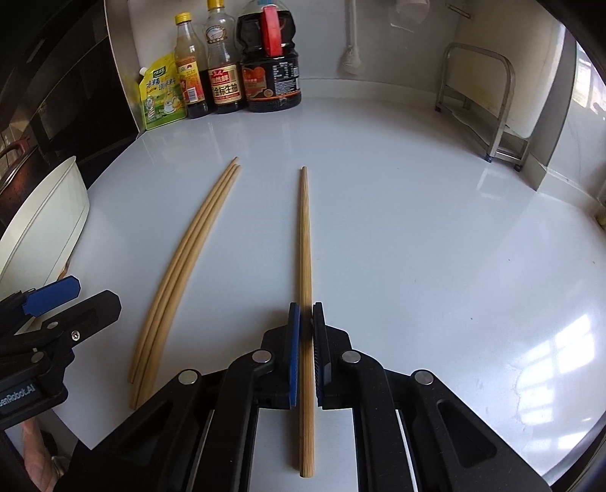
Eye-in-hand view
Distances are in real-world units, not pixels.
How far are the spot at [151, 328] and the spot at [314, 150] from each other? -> It comes to 0.23 m.
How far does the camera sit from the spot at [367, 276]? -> I'd estimate 0.14 m.
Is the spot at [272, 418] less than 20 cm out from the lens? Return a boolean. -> True
